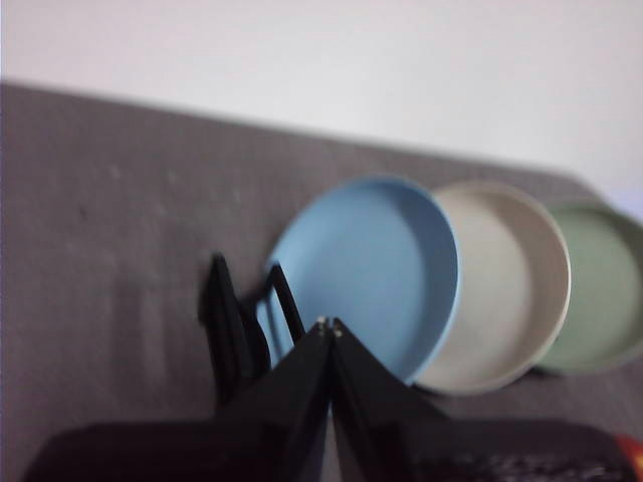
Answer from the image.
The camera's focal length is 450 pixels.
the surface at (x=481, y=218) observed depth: 44.0 cm
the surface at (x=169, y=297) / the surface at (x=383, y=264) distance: 19.9 cm
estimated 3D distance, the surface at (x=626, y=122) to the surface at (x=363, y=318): 99.4 cm
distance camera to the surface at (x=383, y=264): 38.9 cm
